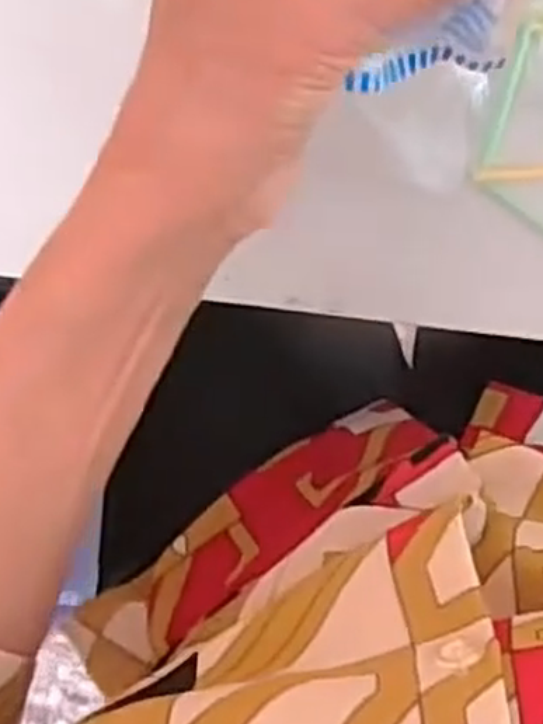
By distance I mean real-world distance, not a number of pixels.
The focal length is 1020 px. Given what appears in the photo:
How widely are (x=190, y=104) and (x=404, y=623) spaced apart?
14.8 centimetres

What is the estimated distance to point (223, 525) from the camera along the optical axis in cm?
46.4

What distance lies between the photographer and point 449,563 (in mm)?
284

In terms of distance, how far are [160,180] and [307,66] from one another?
0.046 m

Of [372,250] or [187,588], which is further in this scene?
[187,588]

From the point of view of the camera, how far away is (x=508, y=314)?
380mm

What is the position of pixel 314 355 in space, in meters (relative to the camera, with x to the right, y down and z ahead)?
(0.024, -0.004, 0.542)

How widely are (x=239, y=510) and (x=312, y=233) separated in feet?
0.488

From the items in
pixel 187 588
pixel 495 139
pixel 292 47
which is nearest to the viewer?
pixel 292 47

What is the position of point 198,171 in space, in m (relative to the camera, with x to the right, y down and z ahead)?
(-0.018, -0.047, 0.255)

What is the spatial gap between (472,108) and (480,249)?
51mm

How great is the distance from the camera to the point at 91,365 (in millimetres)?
284

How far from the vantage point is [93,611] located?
46.7 cm

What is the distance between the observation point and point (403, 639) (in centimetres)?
27.4

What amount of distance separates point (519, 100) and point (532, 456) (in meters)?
0.128

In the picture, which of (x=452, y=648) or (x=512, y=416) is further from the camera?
(x=512, y=416)

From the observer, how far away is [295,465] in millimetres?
476

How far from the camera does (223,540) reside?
1.505 feet

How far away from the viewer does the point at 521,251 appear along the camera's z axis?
1.226 feet

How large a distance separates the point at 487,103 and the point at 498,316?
0.260 ft

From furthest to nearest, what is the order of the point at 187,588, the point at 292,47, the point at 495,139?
the point at 187,588 > the point at 495,139 > the point at 292,47

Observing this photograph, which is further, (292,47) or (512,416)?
(512,416)

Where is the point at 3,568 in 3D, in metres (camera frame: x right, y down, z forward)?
(-0.074, 0.058, 0.297)
